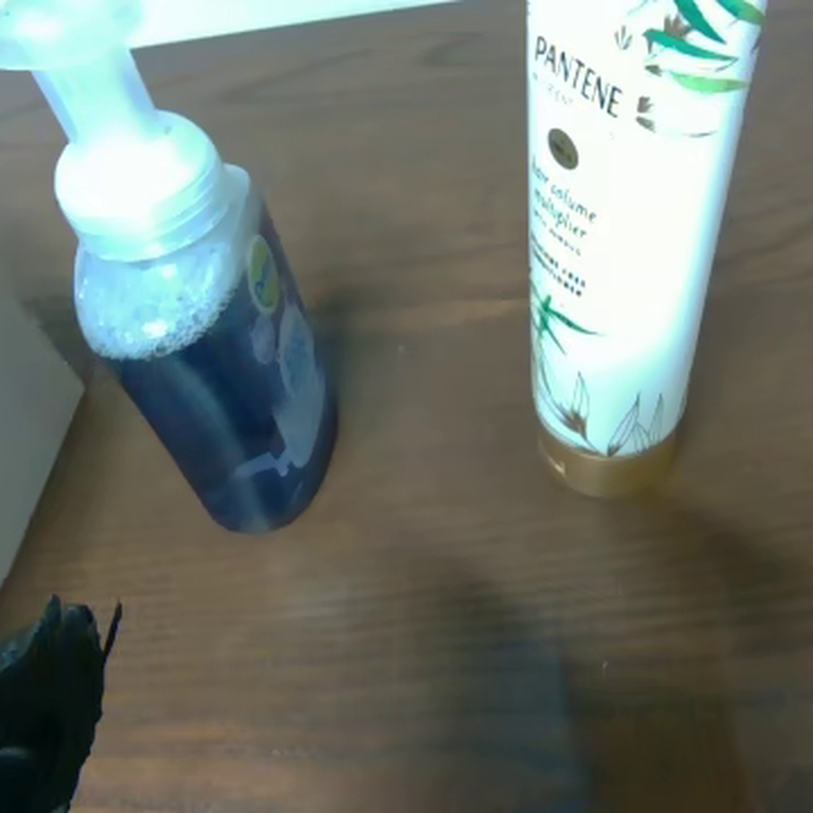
(1) Would a small pan to the right move the white Pantene tube closer to the edge of the picture?
Solution: no
(2) Hauling the white Pantene tube over to the foam pump bottle at (x=186, y=294), which side of the white Pantene tube is the leading side, right or left?
Solution: left
(3) Which vertical line of a 3x3 composition grid lies closer to the foam pump bottle at (x=186, y=294): left or right?
Solution: left
